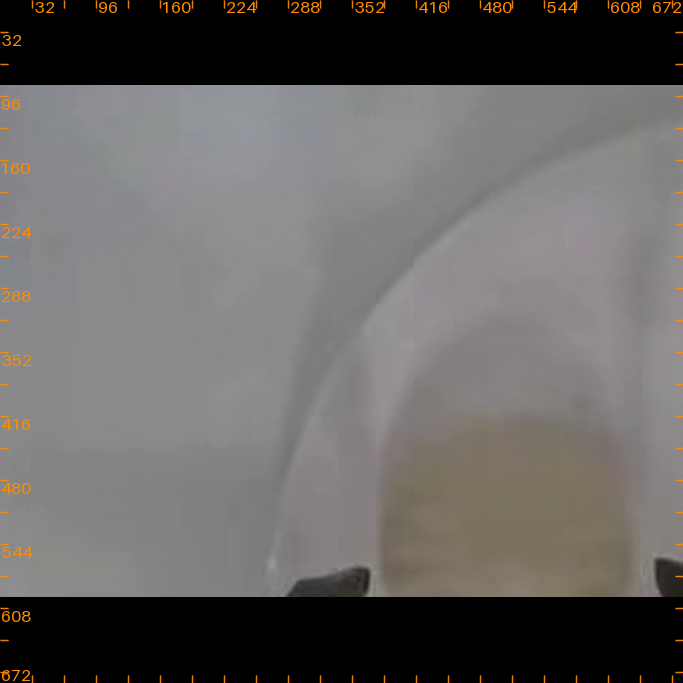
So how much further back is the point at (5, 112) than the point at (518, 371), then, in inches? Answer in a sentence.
My estimate is 2.5 inches.
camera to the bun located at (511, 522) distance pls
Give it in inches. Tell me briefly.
About 10.0 inches from the camera.
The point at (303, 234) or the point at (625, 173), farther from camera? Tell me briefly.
The point at (303, 234), I'd say.
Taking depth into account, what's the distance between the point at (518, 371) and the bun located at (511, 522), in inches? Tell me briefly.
Around 2.0 inches.
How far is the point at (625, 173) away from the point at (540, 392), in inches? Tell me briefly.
About 3.0 inches apart.
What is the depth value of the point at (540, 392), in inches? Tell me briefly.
Looks like 10.1 inches.
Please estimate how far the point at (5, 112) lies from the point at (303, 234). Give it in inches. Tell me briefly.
Somewhere around 4.7 inches.
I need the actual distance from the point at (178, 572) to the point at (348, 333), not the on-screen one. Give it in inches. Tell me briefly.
Straight line: 4.0 inches.
